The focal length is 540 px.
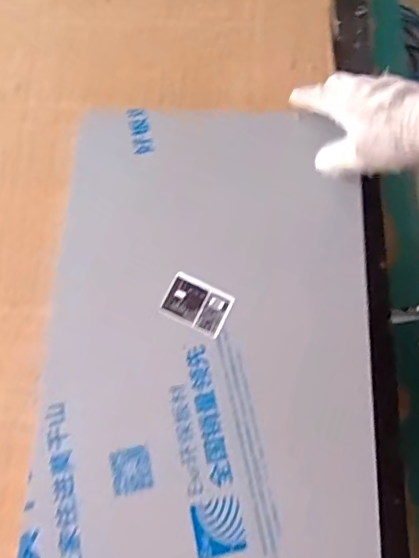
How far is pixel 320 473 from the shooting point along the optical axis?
0.547 meters

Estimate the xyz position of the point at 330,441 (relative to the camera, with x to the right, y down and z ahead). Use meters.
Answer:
(0.118, 0.153, 0.554)

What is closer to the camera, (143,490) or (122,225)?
(143,490)

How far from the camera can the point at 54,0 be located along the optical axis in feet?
1.971

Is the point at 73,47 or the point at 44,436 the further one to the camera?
the point at 73,47

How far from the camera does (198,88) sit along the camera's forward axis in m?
0.577

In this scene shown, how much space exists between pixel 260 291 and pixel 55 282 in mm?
207

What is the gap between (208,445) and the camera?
494mm

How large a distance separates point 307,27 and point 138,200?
0.917 feet

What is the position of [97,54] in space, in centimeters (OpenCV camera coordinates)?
(-12.8, -25.7, 58.8)

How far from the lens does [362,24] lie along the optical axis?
58.9 cm

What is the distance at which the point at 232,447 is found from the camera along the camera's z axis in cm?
49.2

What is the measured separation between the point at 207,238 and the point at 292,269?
9.3cm

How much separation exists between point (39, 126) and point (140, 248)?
0.177 metres

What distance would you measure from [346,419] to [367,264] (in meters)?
0.153

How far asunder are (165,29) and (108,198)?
20.9cm

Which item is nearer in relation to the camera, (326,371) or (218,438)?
(218,438)

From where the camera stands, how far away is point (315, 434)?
0.558m

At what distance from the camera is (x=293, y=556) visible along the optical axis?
1.703 feet

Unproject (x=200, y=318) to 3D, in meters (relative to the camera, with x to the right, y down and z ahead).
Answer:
(-0.008, 0.034, 0.514)

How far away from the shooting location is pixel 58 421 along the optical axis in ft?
1.647
